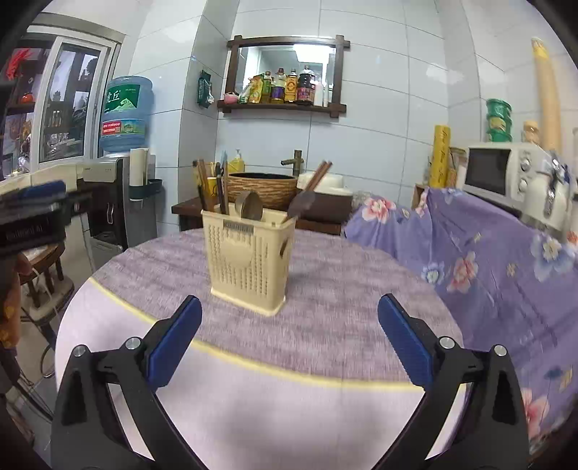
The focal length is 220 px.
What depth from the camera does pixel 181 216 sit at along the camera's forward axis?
3.435 feet

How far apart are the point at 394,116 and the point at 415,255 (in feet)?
2.757

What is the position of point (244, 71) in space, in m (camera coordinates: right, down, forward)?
(-0.290, -1.042, 1.131)

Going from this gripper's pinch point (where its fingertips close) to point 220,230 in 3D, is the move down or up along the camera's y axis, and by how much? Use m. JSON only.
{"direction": "up", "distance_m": 0.042}

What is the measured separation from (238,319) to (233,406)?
15.6 centimetres

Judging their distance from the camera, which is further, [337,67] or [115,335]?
[337,67]

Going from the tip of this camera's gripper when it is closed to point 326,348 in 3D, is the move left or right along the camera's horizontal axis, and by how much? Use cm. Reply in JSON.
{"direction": "right", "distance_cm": 5.1}

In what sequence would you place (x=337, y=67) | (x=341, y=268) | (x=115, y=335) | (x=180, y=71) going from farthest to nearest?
1. (x=337, y=67)
2. (x=180, y=71)
3. (x=341, y=268)
4. (x=115, y=335)

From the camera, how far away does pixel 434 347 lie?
6.4cm

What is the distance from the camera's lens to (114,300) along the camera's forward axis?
11.86 inches

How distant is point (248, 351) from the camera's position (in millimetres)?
267

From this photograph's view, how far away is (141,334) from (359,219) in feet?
2.679

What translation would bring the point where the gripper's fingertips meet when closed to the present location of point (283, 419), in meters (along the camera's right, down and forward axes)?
(-0.008, 0.160, 0.045)

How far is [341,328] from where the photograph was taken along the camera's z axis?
32.5 cm

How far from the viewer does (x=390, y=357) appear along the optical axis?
257mm

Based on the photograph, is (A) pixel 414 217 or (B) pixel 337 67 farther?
(B) pixel 337 67

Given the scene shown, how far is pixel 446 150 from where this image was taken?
2.981ft

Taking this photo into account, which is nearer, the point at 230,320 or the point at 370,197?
the point at 230,320

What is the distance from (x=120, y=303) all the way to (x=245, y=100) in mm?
1204

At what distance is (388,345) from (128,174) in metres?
1.093

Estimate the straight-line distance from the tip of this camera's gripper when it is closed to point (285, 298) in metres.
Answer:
0.268

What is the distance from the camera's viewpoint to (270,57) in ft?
3.531

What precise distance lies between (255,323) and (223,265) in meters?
0.106

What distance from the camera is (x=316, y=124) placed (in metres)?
1.187

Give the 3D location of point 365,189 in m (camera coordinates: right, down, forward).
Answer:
(0.458, -0.262, 1.269)

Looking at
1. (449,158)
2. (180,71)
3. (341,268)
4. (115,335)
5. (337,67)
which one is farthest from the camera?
(337,67)

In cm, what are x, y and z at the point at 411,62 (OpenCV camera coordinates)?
(77.8, -109.1, 93.6)
